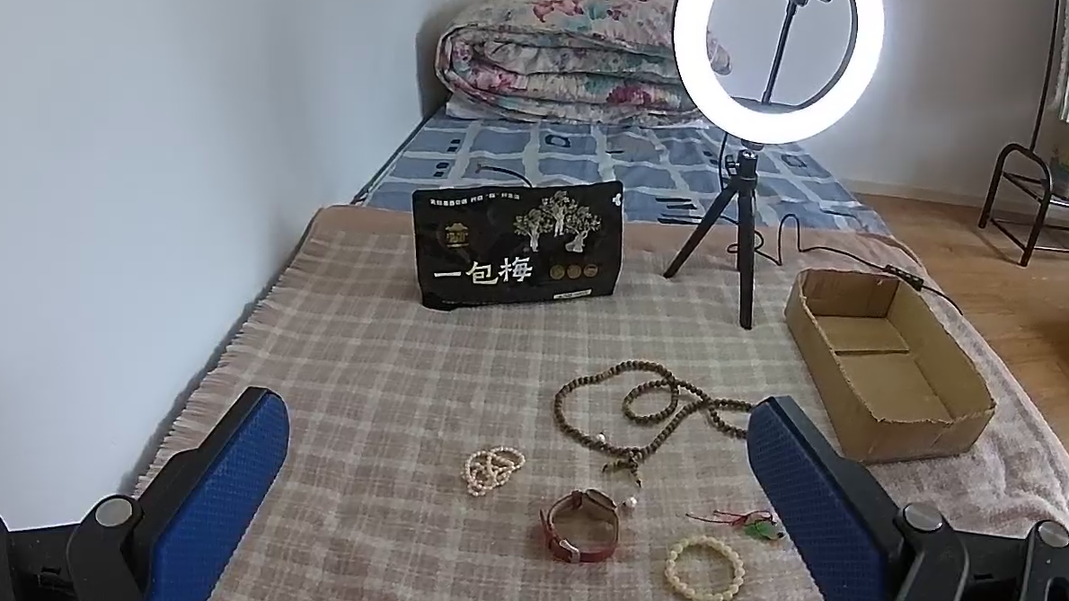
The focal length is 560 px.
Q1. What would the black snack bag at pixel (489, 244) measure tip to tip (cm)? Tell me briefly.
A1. 23.6 centimetres, roughly.

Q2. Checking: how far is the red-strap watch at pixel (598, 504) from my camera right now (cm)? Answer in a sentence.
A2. Its depth is about 38.8 centimetres.

